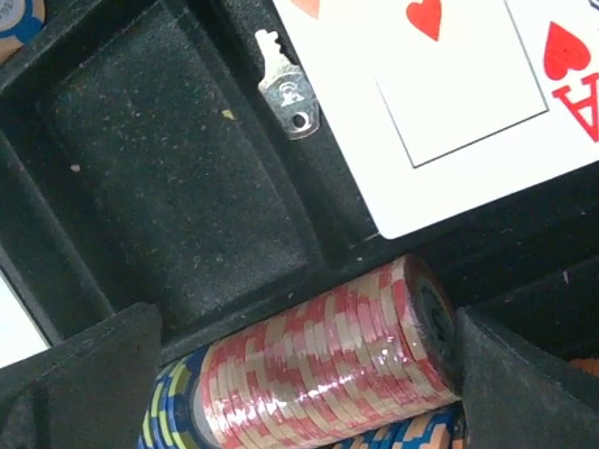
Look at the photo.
**How far does the camera sit from the point at (x=466, y=55)?**
5 inches

**Can you measure the point at (x=466, y=55) to pixel (x=116, y=298)?**
5 inches

**i need the depth for pixel (x=320, y=59)**
6 inches

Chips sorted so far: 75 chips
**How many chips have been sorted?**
75 chips have been sorted so far.

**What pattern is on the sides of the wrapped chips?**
Red and pale stripes

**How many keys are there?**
There is one key.

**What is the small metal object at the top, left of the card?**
It is a small silver key.

